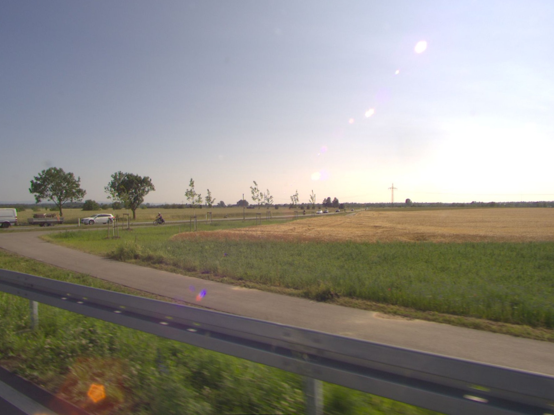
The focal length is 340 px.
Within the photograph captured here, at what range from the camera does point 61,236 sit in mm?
26779

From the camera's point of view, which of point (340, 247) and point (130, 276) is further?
point (340, 247)

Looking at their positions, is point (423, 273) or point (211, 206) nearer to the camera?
point (423, 273)

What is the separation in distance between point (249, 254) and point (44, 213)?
36.0 m

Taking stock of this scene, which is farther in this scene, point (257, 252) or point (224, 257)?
point (257, 252)

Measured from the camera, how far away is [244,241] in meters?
25.2

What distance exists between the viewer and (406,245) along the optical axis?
26780 mm

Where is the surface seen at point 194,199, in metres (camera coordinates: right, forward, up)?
(-9.13, 36.84, 0.85)

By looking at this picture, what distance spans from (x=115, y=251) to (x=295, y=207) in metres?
51.4

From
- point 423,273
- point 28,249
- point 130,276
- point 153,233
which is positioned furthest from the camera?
point 153,233

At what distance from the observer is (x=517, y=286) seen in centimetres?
1352

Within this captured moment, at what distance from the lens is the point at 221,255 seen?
2011cm

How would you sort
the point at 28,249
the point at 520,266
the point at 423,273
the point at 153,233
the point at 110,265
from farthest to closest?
the point at 153,233
the point at 28,249
the point at 520,266
the point at 110,265
the point at 423,273

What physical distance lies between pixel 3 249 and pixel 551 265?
31.2m

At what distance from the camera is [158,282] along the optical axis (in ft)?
45.9

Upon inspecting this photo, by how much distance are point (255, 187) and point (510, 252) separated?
3249cm

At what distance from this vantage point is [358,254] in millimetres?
21131

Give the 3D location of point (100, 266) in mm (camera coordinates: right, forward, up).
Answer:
(-8805, 16449, -2847)

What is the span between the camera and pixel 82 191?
194 ft

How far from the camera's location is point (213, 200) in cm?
4815

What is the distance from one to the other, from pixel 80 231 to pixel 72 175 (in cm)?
3168

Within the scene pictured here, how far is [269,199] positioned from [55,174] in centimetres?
3642

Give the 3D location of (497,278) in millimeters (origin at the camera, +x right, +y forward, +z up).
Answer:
(9563, 15305, -2989)
